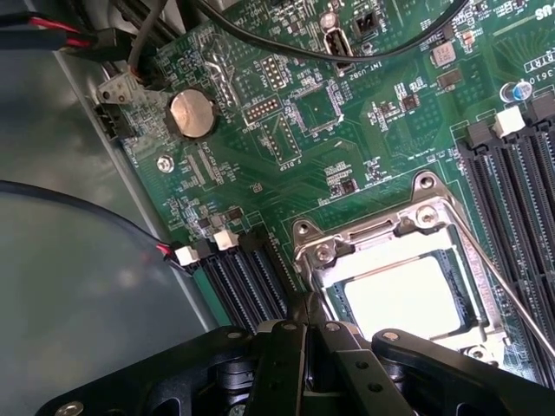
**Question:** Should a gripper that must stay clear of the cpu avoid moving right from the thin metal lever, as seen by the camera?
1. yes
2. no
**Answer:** 2.

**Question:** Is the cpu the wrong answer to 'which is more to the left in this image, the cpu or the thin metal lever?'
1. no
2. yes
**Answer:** 1.

